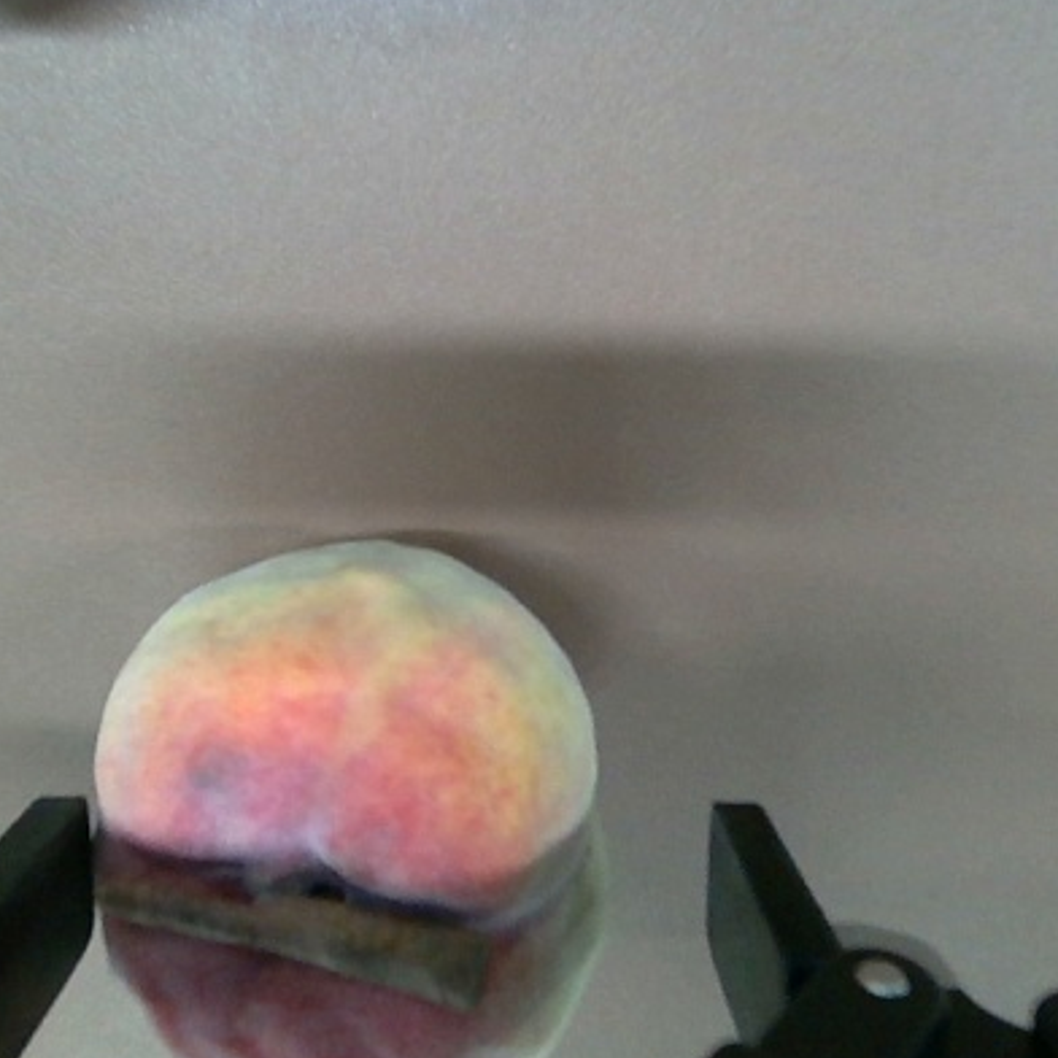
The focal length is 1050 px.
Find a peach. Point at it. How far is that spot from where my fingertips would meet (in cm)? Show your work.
Where the fingertips would meet: pixel (413, 827), depth ~ 16.4 cm
Peach: pixel (352, 711), depth ~ 13.8 cm
Ahead = object depth - fingertip depth = 13.8 - 16.4 = -2.6 cm
Right of the fingertips ~ -0.6 cm
Down from the fingertips ~ -2.5 cm
Straight-line distance = sqrt(ahead**2 + right**2 + down**2) = sqrt((-2.6)**2 + (-0.6)**2 + (-2.5)**2) = 3.7 cm
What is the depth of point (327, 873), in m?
0.137
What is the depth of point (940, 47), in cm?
16.6
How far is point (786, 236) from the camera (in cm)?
17.3
